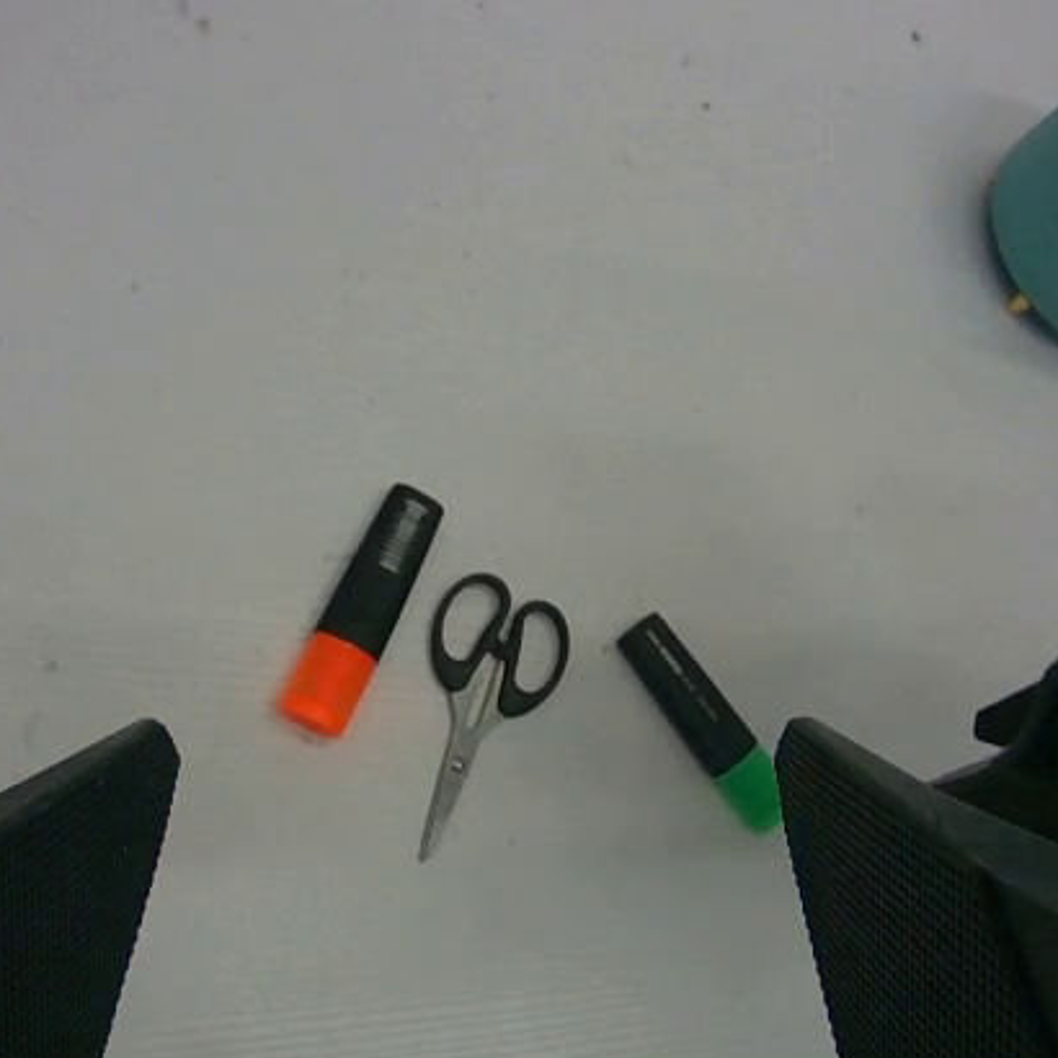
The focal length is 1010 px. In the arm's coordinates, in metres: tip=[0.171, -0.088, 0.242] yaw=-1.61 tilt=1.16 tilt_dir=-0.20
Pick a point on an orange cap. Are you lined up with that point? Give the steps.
Orange cap: at (331, 682)
Going straight down, the gripper lands at: (252, 872)
Error right in the picture ≈ 0.021 m
Error up in the picture ≈ 0.068 m
Picture right, in the arm's axes = (cos(yaw), sin(yaw)) = (cos(-1.61), sin(-1.61)) = (-0.039, -0.999)
Picture up, in the arm's axes = (-sin(yaw), cos(yaw)) = (0.999, -0.039)
Move = error right × picture right + error up × picture up = 0.021 × (-0.039, -0.999) + 0.068 × (0.999, -0.039) = (0.067, -0.024) m
New position = tip + move = (0.171, -0.088) + (0.067, -0.024) = (0.238, -0.112) m
Length of the move = √(0.067² + (-0.024)²) = 0.071 m
Lined up (within 0.02 m)? 0.071 ≥ 0.02, so no
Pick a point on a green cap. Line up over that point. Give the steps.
Green cap: at (698, 721)
Going straight down, the gripper lands at: (252, 872)
Error right in the picture ≈ 0.180 m
Error up in the picture ≈ 0.066 m
Picture right, in the arm's axes = (cos(yaw), sin(yaw)) = (cos(-1.61), sin(-1.61)) = (-0.039, -0.999)
Picture up, in the arm's axes = (-sin(yaw), cos(yaw)) = (0.999, -0.039)
Move = error right × picture right + error up × picture up = 0.180 × (-0.039, -0.999) + 0.066 × (0.999, -0.039) = (0.059, -0.182) m
New position = tip + move = (0.171, -0.088) + (0.059, -0.182) = (0.230, -0.270) m
Length of the move = √(0.059² + (-0.182)²) = 0.191 m
Lined up before the move (within 0.02 m)? 0.191 ≥ 0.02, so no
